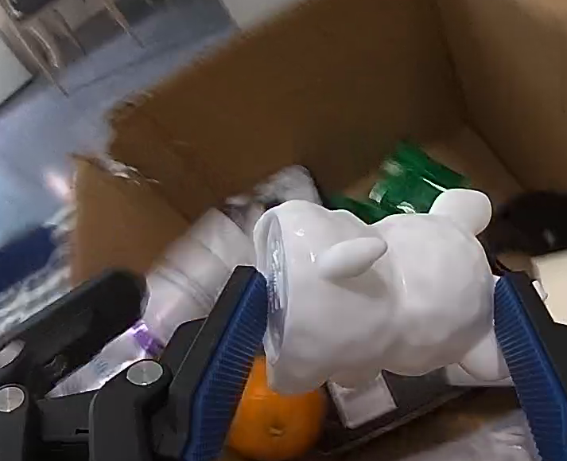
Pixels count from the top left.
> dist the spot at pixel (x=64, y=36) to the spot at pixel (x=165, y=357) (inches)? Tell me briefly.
The distance is about 112.9 inches.
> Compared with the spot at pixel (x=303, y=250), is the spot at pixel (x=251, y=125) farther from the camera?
Yes
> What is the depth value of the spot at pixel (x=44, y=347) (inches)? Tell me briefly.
Approximately 4.5 inches.
